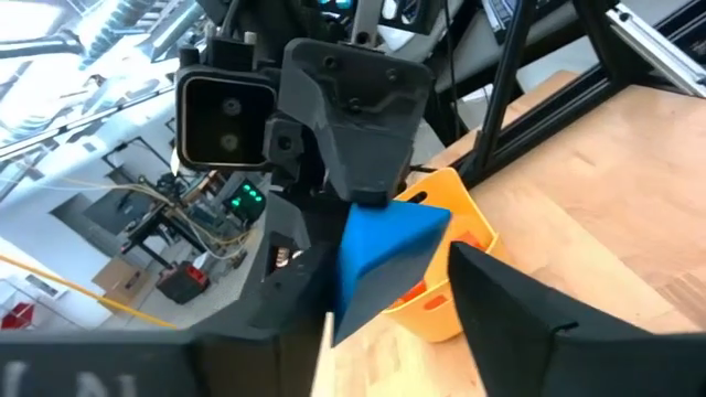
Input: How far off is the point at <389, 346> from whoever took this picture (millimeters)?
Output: 406 mm
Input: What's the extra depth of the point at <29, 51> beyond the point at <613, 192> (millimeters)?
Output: 2880 mm
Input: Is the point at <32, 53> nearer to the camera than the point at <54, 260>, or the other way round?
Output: The point at <32, 53>
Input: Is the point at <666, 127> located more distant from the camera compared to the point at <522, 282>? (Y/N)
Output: Y
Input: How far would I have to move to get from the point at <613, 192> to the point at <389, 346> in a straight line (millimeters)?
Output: 289 mm
